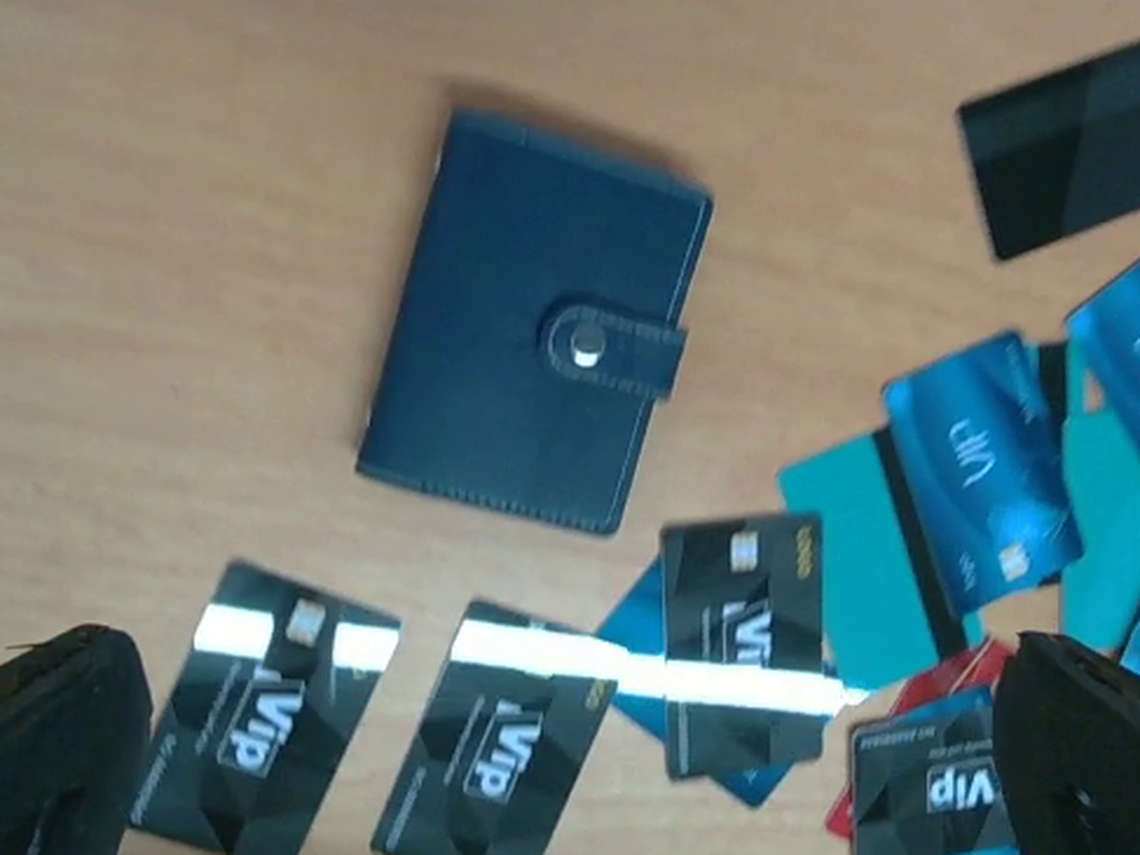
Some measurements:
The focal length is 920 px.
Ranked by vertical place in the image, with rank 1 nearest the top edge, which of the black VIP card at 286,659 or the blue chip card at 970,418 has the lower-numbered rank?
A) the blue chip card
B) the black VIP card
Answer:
A)
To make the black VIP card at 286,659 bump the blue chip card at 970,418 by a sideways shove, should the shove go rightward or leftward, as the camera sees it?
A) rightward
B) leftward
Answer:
A)
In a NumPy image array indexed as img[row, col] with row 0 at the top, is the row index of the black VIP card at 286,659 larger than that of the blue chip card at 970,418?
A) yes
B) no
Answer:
A)
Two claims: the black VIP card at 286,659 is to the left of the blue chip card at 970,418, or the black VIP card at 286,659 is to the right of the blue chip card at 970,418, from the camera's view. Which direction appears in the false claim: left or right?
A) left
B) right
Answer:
B)
